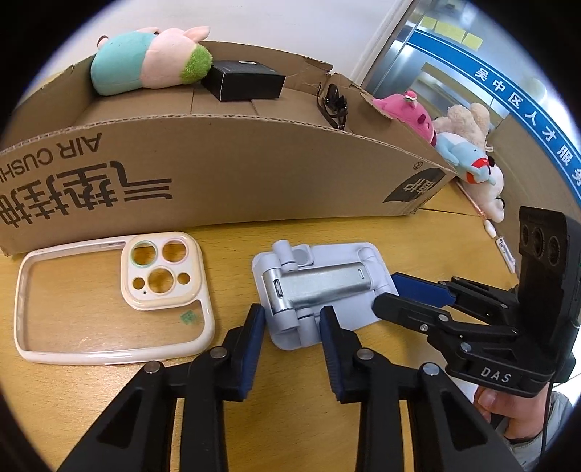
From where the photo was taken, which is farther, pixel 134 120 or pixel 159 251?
pixel 159 251

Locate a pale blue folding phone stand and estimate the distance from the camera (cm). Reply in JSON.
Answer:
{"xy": [320, 287], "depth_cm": 12.7}

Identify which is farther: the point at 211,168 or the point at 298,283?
the point at 298,283

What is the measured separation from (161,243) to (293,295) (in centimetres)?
8.4

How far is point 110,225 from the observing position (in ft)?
0.341

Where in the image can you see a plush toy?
(153, 60)

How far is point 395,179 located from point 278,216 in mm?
99

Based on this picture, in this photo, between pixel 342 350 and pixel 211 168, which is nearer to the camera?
pixel 342 350

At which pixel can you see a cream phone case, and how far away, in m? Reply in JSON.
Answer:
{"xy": [109, 298], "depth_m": 0.096}

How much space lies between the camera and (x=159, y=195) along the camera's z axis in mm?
104

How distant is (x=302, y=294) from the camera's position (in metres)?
0.121

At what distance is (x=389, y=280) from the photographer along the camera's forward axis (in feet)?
0.525

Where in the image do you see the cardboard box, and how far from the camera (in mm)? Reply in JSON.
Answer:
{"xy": [218, 163], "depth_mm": 101}

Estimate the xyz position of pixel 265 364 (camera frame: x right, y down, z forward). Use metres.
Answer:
(-0.014, 0.064, 0.114)

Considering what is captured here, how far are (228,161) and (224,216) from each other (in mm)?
47

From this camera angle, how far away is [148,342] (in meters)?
0.095

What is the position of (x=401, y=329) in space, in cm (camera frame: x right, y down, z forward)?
(9.0, 6.4, 16.0)

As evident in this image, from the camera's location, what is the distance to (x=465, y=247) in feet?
0.967

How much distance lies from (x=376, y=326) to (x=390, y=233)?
107 millimetres

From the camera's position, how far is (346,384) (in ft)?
0.213

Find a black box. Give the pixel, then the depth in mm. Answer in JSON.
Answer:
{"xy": [247, 80], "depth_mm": 235}

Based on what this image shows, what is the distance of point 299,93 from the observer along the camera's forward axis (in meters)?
0.357
